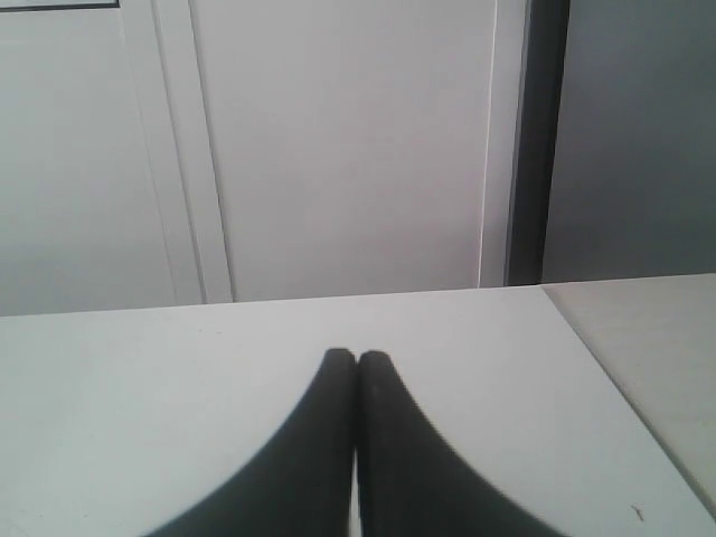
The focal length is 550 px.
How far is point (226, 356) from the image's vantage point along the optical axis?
61.8 cm

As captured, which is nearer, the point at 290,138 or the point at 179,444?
the point at 179,444

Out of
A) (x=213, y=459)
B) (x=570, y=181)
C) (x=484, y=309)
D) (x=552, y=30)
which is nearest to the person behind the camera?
(x=213, y=459)

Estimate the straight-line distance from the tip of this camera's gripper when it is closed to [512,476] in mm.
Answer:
384

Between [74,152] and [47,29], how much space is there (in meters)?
0.208

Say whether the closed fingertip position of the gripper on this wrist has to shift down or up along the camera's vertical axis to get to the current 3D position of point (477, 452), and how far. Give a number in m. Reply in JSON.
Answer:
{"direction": "down", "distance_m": 0.144}

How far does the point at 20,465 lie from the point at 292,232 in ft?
2.161

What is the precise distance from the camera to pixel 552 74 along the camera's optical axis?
3.162 feet

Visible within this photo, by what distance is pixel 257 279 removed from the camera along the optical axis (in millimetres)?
1116

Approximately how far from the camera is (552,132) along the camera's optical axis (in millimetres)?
1000

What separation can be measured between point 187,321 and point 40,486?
0.845 feet

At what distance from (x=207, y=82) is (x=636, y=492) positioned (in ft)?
2.847

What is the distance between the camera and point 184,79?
0.971 m

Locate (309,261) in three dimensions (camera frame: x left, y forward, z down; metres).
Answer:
(0.097, 1.108, 0.031)

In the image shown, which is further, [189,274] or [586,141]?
[189,274]

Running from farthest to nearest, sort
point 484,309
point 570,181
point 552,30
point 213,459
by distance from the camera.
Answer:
point 570,181 → point 552,30 → point 484,309 → point 213,459

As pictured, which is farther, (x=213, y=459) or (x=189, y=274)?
(x=189, y=274)

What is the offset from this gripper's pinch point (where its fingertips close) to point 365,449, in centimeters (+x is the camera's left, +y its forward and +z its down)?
(-0.2, -3.1, 0.1)

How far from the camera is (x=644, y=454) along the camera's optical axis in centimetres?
46.3

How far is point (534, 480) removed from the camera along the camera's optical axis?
44.4cm

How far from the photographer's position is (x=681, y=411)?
1.687 feet

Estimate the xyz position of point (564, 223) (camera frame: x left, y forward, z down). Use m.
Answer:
(-0.397, 1.064, -0.043)

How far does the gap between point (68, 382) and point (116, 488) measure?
18.1cm

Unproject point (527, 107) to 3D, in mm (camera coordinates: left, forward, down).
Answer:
(-302, 983, -244)

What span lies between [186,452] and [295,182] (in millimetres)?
633

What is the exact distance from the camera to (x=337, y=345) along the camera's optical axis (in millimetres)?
628

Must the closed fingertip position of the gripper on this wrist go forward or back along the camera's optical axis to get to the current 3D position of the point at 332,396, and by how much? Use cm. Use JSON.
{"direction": "back", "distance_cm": 2.6}
